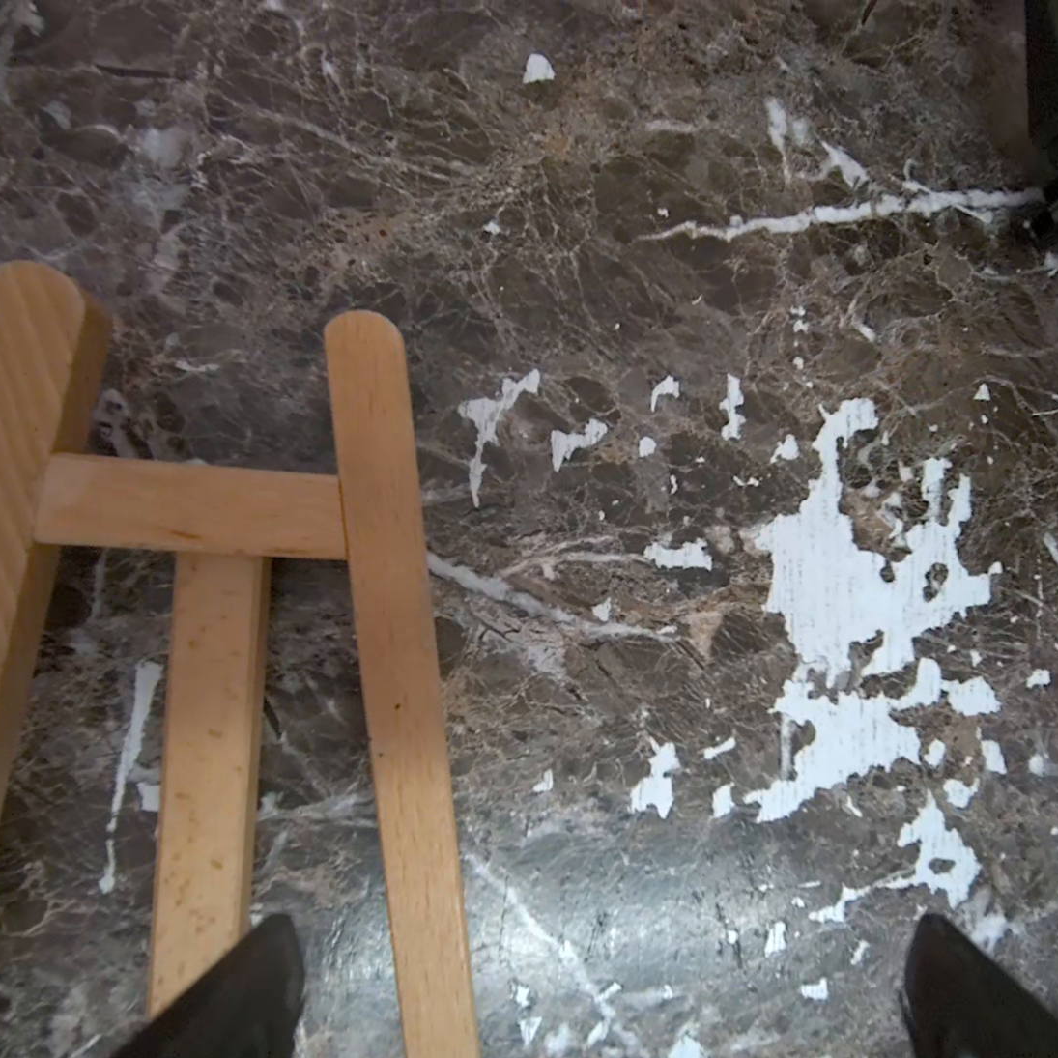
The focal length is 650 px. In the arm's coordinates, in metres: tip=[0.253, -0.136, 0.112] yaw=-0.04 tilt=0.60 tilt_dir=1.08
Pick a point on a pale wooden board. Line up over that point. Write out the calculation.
Pale wooden board: pixel (39, 352)
Where the gripper would land: (503, 779)
Offset right in the picture ≈ -0.105 m
Offset up in the picture ≈ 0.099 m
Picture right, in the arm's axes = (cos(yaw), sin(yaw)) = (cos(-0.04), sin(-0.04)) = (0.999, -0.040)
Picture up, in the arm's axes = (-sin(yaw), cos(yaw)) = (0.040, 0.999)
Move = offset right * picture right + offset up * picture up = -0.105 * (0.999, -0.040) + 0.099 * (0.040, 0.999) = (-0.101, 0.103) m
New position = tip + move = (0.253, -0.136) + (-0.101, 0.103) = (0.152, -0.033) m
Distance to move = sqrt((-0.101)^2 + 0.103^2) = 0.144 m
Lined up before the move (within 0.02 m)? 0.144 >= 0.02, so no
